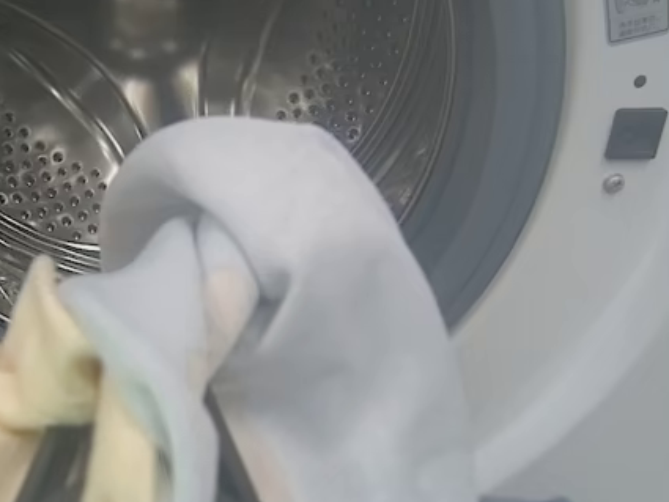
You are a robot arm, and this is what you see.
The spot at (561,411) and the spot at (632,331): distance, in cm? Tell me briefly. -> The straight-line distance between the spot at (561,411) and the spot at (632,331) is 5.0 centimeters.
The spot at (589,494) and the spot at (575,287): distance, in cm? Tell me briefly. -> The straight-line distance between the spot at (589,494) and the spot at (575,287) is 11.7 centimeters.
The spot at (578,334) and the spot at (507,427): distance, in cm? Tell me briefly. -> The straight-line distance between the spot at (578,334) and the spot at (507,427) is 5.7 centimeters.
